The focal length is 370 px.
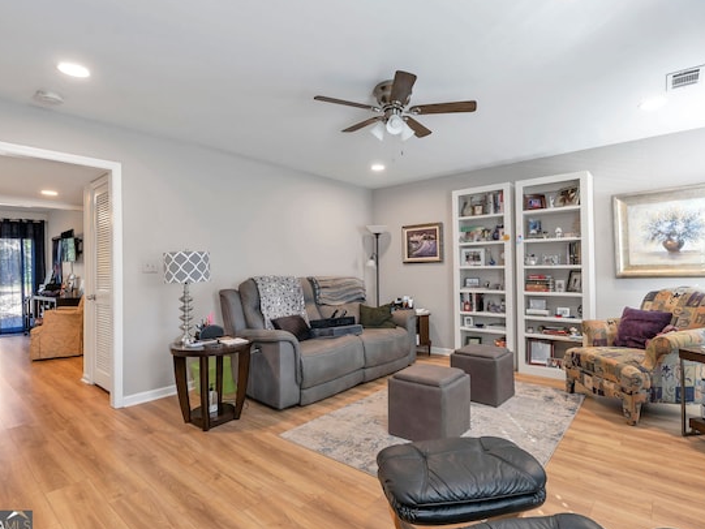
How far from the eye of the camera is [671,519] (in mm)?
1749

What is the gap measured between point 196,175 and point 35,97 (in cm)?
135

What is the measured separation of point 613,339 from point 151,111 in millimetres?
4500

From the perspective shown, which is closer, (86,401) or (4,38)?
(4,38)

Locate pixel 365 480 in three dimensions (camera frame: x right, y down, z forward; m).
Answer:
(0.08, 1.24, 2.17)

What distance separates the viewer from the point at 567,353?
338cm

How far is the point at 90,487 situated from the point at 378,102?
2.96m

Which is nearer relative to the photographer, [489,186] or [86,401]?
[86,401]

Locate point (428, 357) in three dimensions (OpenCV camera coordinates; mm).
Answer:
(1031, 1258, 5055)

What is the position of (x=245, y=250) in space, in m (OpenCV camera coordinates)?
(-1.21, -0.16, 4.32)

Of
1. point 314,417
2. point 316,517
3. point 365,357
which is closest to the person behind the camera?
point 316,517

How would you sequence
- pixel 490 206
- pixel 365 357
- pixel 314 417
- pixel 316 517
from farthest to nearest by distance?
pixel 490 206 > pixel 365 357 > pixel 314 417 > pixel 316 517

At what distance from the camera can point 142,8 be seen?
188 cm

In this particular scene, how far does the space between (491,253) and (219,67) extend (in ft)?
12.3

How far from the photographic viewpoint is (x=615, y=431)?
2667 millimetres

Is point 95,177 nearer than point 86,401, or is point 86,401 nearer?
point 86,401

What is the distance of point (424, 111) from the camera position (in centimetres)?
249

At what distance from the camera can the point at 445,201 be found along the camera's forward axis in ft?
17.0

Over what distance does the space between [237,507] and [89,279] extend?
11.1 ft

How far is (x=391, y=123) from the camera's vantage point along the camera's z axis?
2.59 m

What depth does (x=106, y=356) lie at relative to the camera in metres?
3.84

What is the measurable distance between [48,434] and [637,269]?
535cm

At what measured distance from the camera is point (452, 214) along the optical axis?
498 cm
